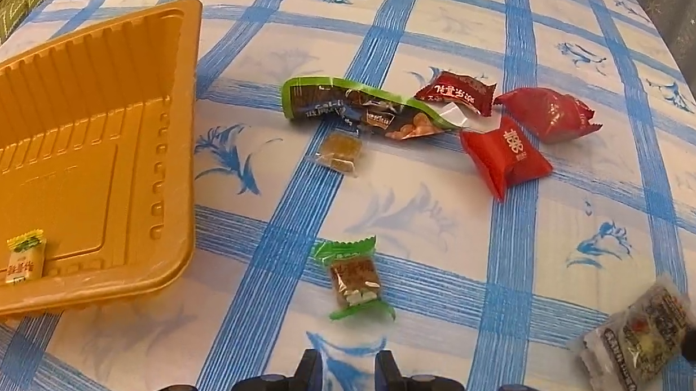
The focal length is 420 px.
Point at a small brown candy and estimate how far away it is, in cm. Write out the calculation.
Pixel: (338, 151)
Edge pixels: (321, 144), (358, 157)
Span in the image = √((358 - 321)² + (157 - 144)²) = 39 px
Physical span ≈ 2.3 cm
Depth = focal length × physical span / span in the image = 420 × 2.3 / 39 = 24.8 cm
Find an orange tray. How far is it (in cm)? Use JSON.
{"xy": [181, 137], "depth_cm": 16.6}
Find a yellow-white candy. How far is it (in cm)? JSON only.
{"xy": [25, 263], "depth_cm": 18.9}
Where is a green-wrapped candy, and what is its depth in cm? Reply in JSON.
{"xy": [353, 278], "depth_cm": 19.6}
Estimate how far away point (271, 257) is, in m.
0.213
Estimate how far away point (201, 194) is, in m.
0.232
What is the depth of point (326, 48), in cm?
30.6
